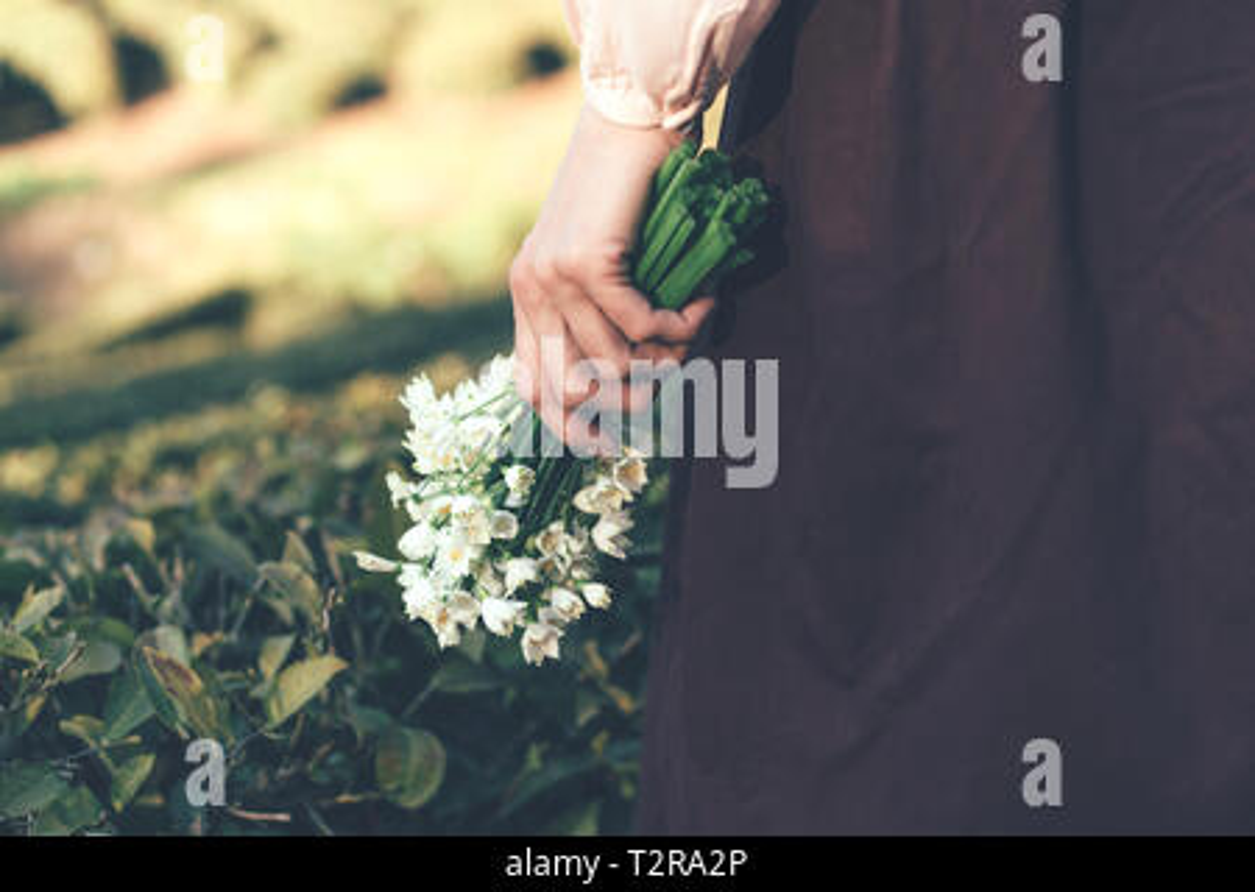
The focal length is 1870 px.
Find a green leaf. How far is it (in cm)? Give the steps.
Pixel: (185, 695)
Endpoints: (143, 648), (224, 737)
Size in pixels = sqrt((224 - 143)**2 + (737 - 648)**2) = 120 px
True size ~ 6.0 cm
Distance = focal length * true size / size in pixels = 1870 * 6.0 / 120 = 93.5 cm
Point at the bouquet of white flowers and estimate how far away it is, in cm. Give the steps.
Pixel: (520, 494)
Endpoints: (436, 634), (726, 160)
Size in pixels = sqrt((726 - 436)**2 + (634 - 160)**2) = 556 px
True size ~ 26.8 cm
Distance = focal length * true size / size in pixels = 1870 * 26.8 / 556 = 90.1 cm
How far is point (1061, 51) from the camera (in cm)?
79.7
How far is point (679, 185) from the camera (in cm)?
82.9
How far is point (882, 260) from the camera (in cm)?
82.4
